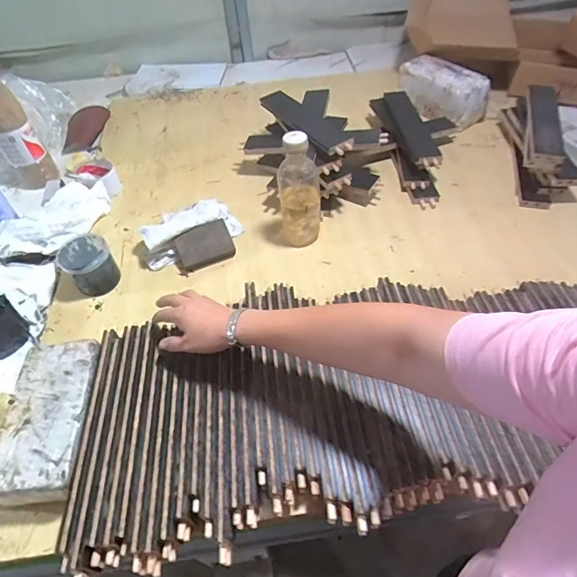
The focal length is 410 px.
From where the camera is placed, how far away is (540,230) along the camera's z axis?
815 mm

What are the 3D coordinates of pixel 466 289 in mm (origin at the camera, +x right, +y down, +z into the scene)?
(311, 1, 722)

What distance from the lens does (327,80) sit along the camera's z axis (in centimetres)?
122.8

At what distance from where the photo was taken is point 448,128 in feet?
3.226

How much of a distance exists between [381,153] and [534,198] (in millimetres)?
331

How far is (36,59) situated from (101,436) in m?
1.321

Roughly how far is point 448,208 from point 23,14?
1.328m

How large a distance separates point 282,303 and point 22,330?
1.457 feet

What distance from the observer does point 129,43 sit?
50.52 inches

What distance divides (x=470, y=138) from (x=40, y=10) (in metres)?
1.268

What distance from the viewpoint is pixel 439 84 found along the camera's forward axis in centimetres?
100.9

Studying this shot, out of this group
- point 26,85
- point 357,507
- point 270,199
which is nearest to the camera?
point 357,507

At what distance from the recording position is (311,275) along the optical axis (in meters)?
0.739

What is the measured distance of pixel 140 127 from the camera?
43.53 inches

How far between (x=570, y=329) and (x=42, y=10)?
155.1 centimetres

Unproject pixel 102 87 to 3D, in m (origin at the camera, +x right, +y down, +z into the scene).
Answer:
(-0.583, -0.628, 1.292)

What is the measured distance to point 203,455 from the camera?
503 millimetres

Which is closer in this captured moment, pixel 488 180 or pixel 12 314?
pixel 12 314

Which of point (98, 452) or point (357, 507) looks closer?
point (357, 507)

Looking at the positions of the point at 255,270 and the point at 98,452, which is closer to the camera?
the point at 98,452

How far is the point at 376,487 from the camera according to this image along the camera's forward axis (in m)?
0.465

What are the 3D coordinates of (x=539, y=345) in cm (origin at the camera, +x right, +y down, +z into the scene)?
(16.4, 3.7, 26.9)

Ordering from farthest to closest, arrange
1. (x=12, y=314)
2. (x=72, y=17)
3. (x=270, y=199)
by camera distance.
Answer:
1. (x=72, y=17)
2. (x=270, y=199)
3. (x=12, y=314)
